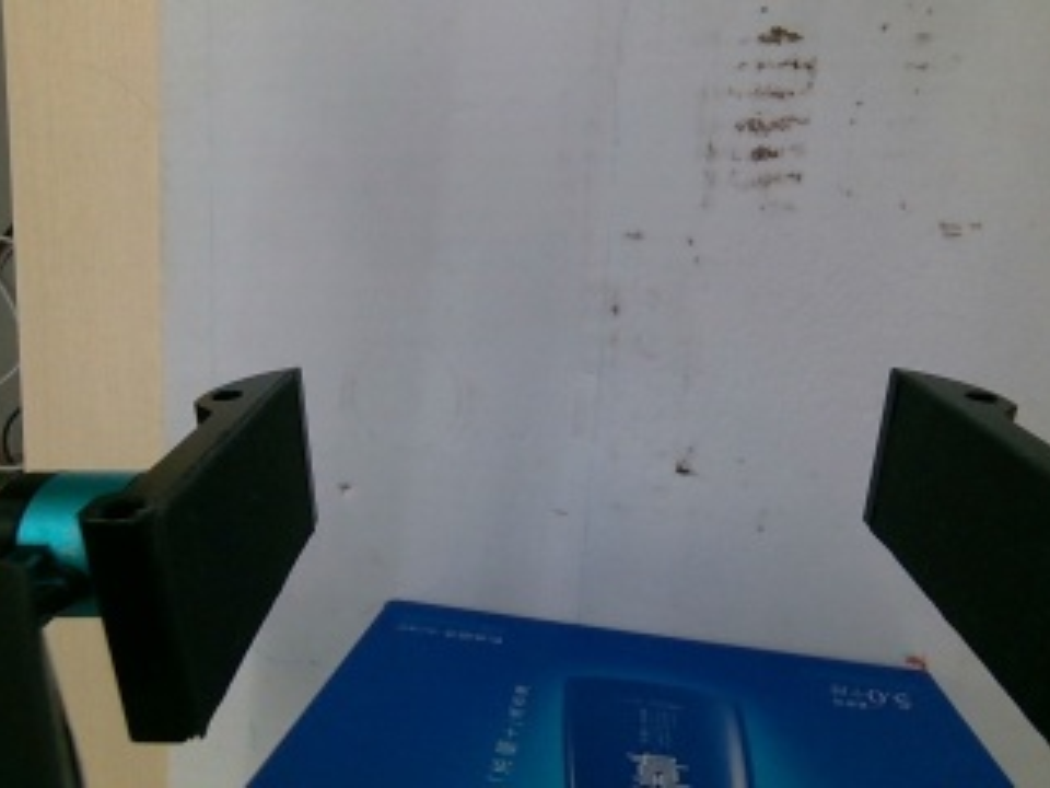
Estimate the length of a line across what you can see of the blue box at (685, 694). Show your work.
True span ≈ 25.0 cm
Edges: (319, 694), (940, 694)
Span in pixels = 940 - 319 = 621 px
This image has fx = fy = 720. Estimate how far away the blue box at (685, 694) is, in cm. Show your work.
Depth = focal length × true span / span in pixels = 720 × 25.0 / 621 = 29.0 cm
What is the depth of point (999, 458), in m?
0.082
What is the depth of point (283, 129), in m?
0.309
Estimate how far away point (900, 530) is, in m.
0.106
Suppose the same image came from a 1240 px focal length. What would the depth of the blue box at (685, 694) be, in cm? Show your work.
Depth = focal length × true span / span in pixels = 1240 × 25.0 / 621 = 49.9 cm
